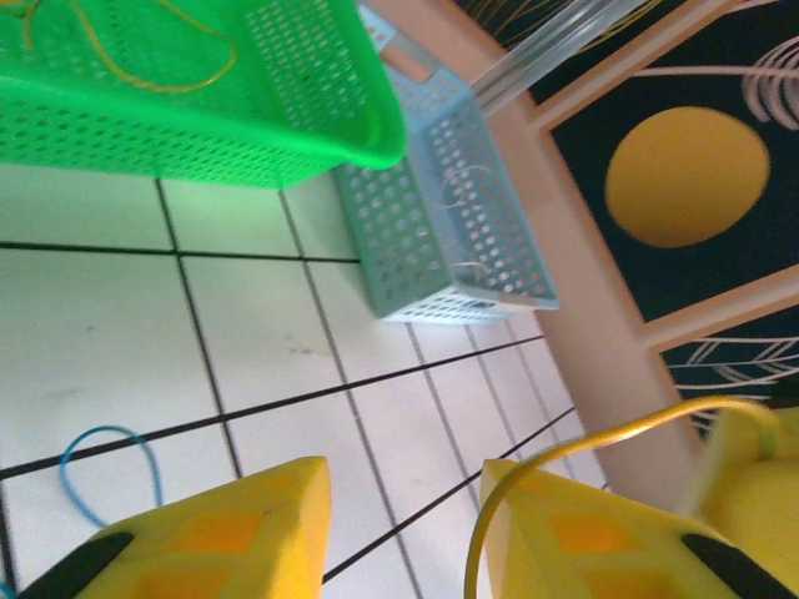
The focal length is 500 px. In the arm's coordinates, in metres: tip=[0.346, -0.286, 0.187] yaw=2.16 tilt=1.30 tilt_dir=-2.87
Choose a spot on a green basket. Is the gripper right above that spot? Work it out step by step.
Green basket: pixel (306, 105)
Spot straight below the gripper: (58, 593)
Gap right in the picture ≈ 0.028 m
Gap up in the picture ≈ 0.334 m
Picture right, in the arm's axes = (cos(yaw), sin(yaw)) = (cos(2.16), sin(2.16)) = (-0.556, 0.831)
Picture up, in the arm's axes = (-sin(yaw), cos(yaw)) = (-0.831, -0.556)
Move = gap right · picture right + gap up · picture up = 0.028 · (-0.556, 0.831) + 0.334 · (-0.831, -0.556) = (-0.293, -0.162) m
New position = tip + move = (0.346, -0.286) + (-0.293, -0.162) = (0.053, -0.448) m
Length of the move = √((-0.293)² + (-0.162)²) = 0.335 m
Lined up (within 0.02 m)? 0.335 ≥ 0.02, so no
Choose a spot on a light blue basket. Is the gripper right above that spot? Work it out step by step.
Light blue basket: pixel (420, 262)
Spot straight below the gripper: (58, 593)
Gap right in the picture ≈ 0.138 m
Gap up in the picture ≈ 0.226 m
Picture right, in the arm's axes = (cos(yaw), sin(yaw)) = (cos(2.16), sin(2.16)) = (-0.556, 0.831)
Picture up, in the arm's axes = (-sin(yaw), cos(yaw)) = (-0.831, -0.556)
Move = gap right · picture right + gap up · picture up = 0.138 · (-0.556, 0.831) + 0.226 · (-0.831, -0.556) = (-0.265, -0.011) m
New position = tip + move = (0.346, -0.286) + (-0.265, -0.011) = (0.081, -0.297) m
Length of the move = √((-0.265)² + (-0.011)²) = 0.265 m
Lined up (within 0.02 m)? 0.265 ≥ 0.02, so no
